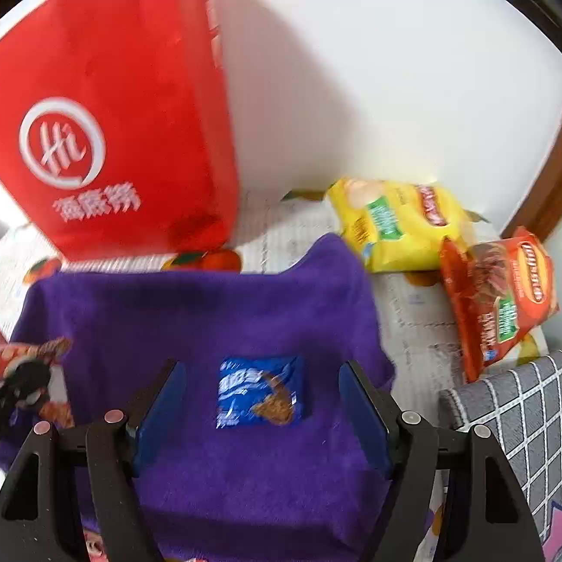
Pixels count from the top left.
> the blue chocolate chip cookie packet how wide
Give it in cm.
About 5.8 cm.
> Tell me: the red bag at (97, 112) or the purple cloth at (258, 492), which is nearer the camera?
The red bag.
